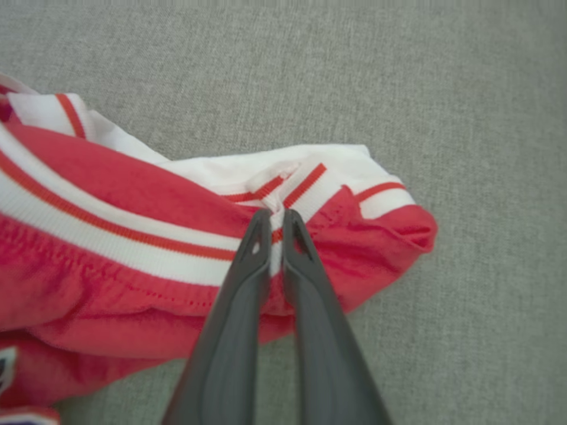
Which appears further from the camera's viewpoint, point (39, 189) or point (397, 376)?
point (397, 376)

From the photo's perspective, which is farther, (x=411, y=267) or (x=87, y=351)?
(x=411, y=267)

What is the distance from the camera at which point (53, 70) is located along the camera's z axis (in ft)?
0.423

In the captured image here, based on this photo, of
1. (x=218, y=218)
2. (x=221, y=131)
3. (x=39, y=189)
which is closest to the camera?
(x=39, y=189)

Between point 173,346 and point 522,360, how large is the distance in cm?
13.3

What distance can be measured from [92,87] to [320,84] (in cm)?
10.7

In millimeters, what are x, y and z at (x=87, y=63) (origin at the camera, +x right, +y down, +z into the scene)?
(-95, -73, 129)

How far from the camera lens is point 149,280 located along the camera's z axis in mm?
86

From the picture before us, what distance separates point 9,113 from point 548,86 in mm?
238

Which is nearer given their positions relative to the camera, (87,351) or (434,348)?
(87,351)

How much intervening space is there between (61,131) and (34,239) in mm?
39

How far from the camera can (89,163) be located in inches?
3.21

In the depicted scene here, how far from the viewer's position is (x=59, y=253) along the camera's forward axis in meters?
0.076

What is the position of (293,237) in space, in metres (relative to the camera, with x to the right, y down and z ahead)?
(0.003, 0.008, 0.089)

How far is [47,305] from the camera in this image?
0.075 meters

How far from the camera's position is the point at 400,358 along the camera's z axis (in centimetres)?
10.7

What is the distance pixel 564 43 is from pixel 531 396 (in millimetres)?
183

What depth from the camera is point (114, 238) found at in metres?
0.082

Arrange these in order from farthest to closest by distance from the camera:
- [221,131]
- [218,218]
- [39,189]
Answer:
[221,131]
[218,218]
[39,189]

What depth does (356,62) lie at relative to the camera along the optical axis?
0.432 ft

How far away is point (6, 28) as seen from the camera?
0.138 meters

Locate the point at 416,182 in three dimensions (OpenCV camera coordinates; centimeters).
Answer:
(5.5, -1.3, 12.2)

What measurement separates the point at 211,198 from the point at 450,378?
11.0 centimetres
